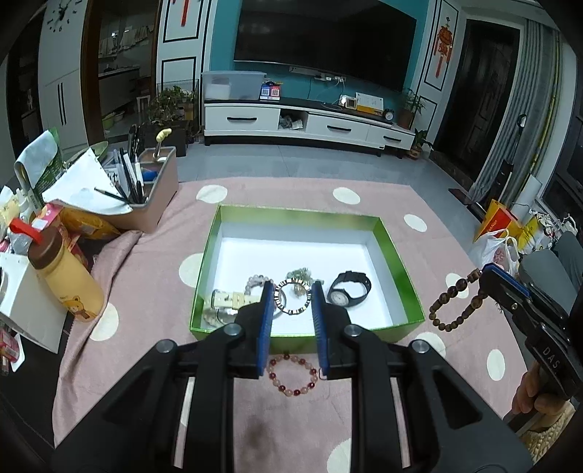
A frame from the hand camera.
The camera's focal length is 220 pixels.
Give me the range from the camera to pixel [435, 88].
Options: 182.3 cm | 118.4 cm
182.3 cm
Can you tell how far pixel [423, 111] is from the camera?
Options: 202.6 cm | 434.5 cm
202.6 cm
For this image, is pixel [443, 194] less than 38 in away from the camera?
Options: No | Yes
No
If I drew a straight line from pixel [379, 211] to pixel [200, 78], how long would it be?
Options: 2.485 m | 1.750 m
1.750 m
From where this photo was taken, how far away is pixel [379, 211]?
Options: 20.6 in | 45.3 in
20.6 in
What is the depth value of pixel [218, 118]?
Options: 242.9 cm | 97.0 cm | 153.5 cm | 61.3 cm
153.5 cm
